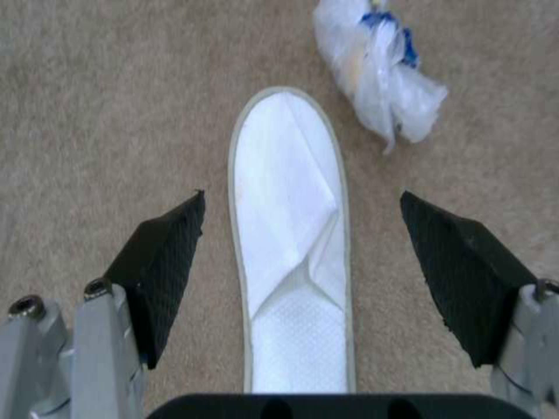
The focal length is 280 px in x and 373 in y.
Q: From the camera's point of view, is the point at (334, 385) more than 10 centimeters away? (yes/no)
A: yes
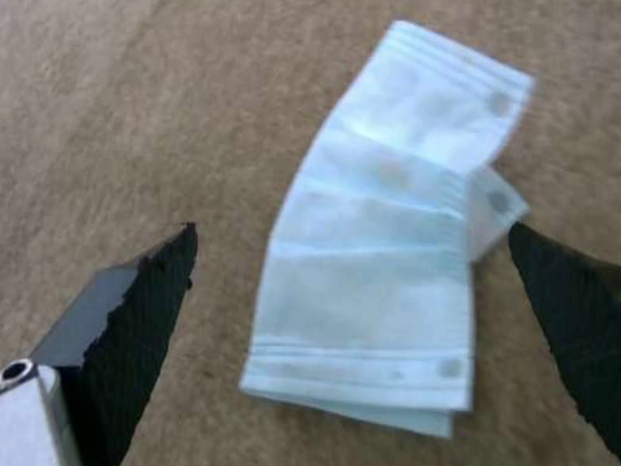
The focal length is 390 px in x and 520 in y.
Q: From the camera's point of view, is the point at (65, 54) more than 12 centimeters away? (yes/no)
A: yes
